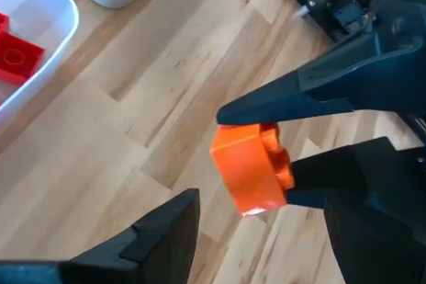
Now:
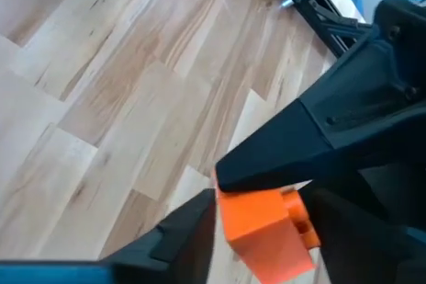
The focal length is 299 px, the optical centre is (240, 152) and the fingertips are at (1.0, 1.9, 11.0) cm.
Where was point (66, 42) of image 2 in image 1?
[152, 97]
